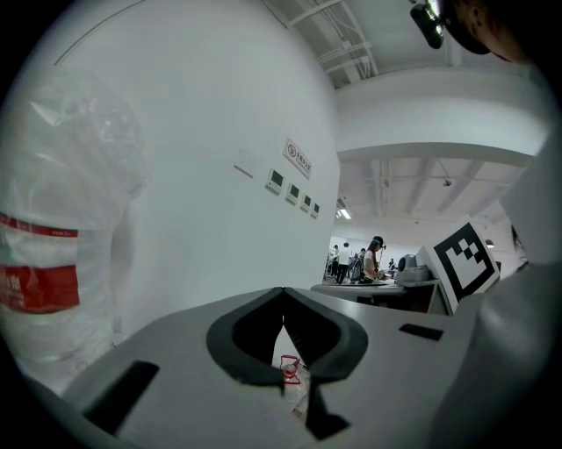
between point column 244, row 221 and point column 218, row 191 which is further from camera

Point column 244, row 221.

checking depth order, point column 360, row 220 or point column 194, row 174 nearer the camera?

Point column 194, row 174.

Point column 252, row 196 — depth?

48.5 cm.

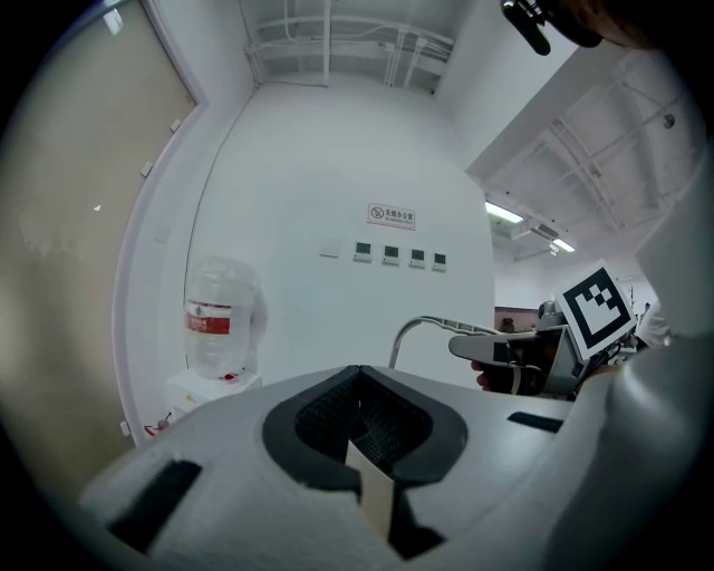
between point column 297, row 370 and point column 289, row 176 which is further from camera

Point column 289, row 176.

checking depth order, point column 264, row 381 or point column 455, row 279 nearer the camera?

Point column 264, row 381.

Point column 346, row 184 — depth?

81.8 cm.

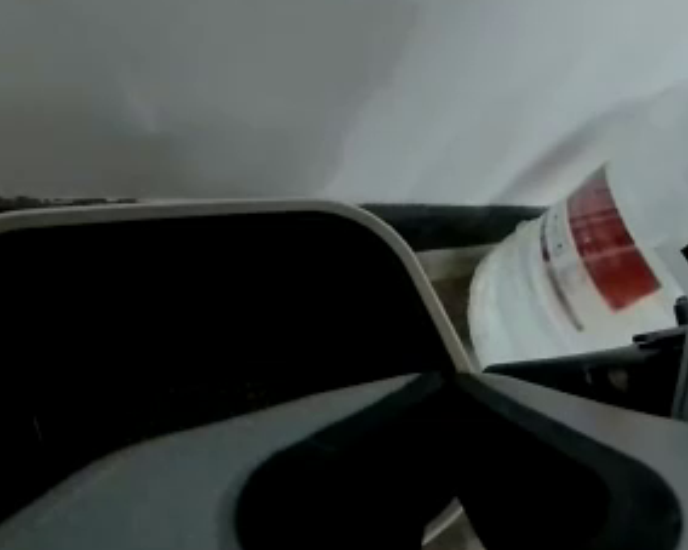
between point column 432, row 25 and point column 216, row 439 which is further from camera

Point column 432, row 25.

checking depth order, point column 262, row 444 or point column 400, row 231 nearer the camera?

Point column 262, row 444.

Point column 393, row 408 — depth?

9.2 cm.

